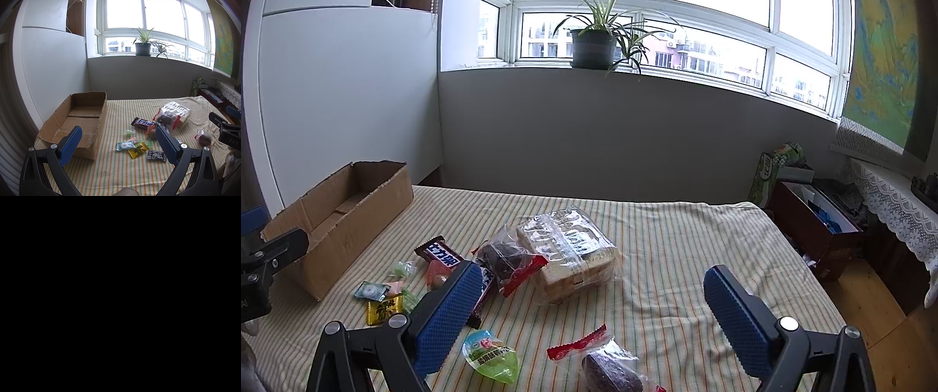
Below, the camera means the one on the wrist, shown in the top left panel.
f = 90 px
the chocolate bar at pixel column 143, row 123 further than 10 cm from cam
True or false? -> true
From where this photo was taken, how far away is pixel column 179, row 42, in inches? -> about 46.1 in
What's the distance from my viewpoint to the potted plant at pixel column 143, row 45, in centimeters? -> about 66.2 cm
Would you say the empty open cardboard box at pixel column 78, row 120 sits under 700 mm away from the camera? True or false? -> true
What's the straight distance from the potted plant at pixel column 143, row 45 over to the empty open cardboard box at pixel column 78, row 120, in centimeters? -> about 72.9 cm
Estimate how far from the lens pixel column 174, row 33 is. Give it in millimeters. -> about 1133 mm
